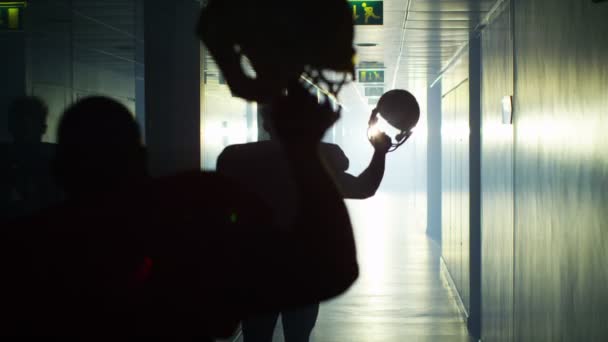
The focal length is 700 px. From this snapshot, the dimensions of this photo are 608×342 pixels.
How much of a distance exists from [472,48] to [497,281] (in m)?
2.72

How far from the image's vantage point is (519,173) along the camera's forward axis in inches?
165

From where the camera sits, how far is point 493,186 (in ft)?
18.3

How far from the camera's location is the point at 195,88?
4098mm

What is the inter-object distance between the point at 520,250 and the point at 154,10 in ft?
8.21

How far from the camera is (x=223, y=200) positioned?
3.41 feet

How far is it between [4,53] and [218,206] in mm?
1876

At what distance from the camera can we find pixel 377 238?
567 inches

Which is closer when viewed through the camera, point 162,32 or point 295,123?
point 295,123

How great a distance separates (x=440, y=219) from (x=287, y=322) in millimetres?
11783

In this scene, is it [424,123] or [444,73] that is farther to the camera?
[424,123]

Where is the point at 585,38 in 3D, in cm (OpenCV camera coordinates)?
(105, -50, 262)

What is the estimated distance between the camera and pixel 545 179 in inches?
133

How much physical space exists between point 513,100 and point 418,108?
2711mm

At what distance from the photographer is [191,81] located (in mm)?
4074

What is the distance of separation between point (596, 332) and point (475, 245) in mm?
4649

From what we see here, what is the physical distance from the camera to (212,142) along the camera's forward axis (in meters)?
5.48

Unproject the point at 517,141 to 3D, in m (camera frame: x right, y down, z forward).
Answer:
(1.31, -0.18, 4.30)

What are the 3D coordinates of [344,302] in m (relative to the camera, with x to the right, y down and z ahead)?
(0.48, 1.55, 8.29)

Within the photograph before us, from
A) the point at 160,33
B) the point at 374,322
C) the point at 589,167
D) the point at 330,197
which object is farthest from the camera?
the point at 374,322

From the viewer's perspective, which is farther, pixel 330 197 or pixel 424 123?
pixel 424 123

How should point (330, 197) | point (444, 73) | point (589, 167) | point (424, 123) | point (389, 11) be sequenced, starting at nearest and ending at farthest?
point (330, 197), point (589, 167), point (389, 11), point (444, 73), point (424, 123)

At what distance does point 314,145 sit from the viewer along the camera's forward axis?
1027mm
